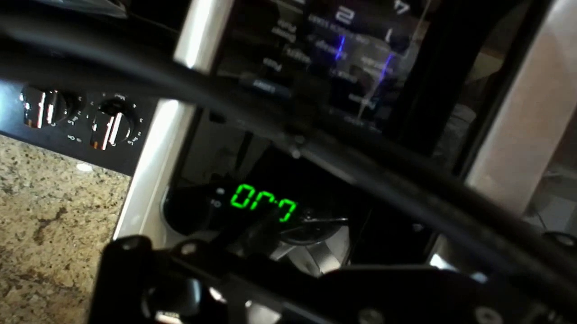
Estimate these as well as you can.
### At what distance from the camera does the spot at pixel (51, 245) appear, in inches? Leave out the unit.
21.2

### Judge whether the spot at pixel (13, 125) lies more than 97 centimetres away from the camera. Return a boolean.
false

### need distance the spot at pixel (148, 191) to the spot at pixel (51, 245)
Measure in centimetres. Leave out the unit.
53.5

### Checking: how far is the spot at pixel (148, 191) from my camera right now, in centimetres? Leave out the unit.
13.5

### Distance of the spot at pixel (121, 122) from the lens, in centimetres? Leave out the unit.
41.1

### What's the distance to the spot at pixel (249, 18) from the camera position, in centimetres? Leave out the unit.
13.0

